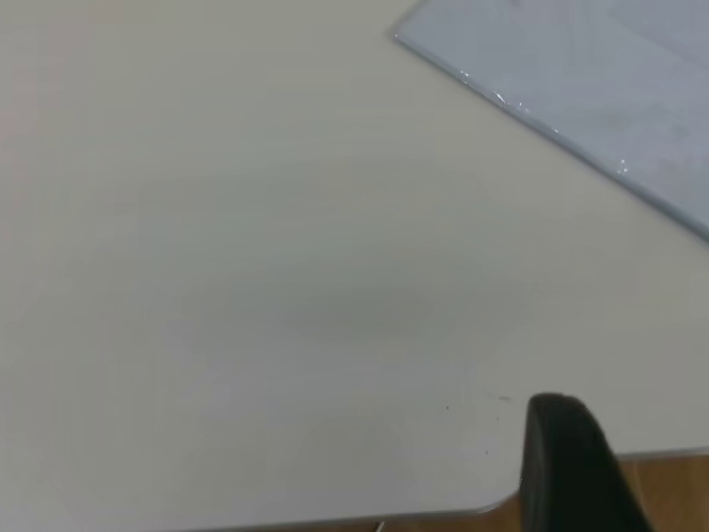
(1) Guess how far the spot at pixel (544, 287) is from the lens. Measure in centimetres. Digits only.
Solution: 50.5
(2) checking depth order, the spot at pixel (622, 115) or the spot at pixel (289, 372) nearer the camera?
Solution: spot at pixel (289, 372)
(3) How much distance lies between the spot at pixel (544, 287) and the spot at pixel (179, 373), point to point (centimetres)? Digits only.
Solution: 22.9
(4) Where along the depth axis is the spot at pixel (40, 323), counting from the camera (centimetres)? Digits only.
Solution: 50.0
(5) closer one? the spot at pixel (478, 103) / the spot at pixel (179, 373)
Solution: spot at pixel (179, 373)
